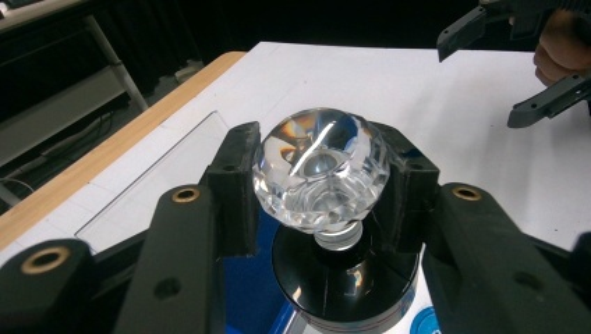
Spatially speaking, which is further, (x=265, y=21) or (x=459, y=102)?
(x=265, y=21)

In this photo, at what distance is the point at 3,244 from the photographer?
342 mm

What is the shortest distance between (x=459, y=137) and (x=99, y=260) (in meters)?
0.33

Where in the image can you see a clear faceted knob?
[318,170]

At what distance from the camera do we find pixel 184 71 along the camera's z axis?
2.21m

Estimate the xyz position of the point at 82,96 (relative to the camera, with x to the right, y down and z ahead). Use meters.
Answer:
(-1.058, -0.353, 1.490)

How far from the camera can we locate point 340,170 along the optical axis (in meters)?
0.09

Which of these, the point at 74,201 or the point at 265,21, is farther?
the point at 265,21

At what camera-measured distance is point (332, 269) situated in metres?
0.11

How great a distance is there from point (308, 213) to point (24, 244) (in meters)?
0.37

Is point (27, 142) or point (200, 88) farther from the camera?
point (27, 142)

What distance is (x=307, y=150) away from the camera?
92 millimetres

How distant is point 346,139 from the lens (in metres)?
0.09

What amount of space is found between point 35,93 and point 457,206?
177.3 cm

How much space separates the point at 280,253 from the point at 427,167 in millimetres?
67

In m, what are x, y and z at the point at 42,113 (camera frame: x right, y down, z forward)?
(-1.157, -0.248, 1.370)

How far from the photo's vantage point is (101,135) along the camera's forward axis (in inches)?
67.11

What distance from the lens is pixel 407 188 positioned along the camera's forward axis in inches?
3.22
